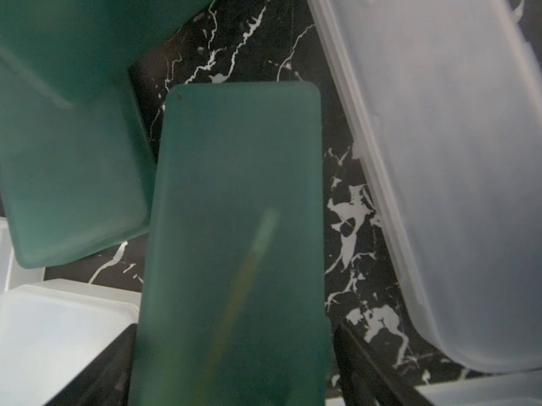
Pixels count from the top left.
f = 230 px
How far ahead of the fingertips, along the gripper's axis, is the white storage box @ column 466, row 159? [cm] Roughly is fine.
Approx. 5 cm.
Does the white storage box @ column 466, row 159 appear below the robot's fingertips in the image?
No.
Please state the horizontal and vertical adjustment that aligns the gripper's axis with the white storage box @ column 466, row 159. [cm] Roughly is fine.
Right: 11 cm, up: 6 cm.
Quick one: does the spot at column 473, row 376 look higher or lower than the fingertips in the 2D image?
Lower.
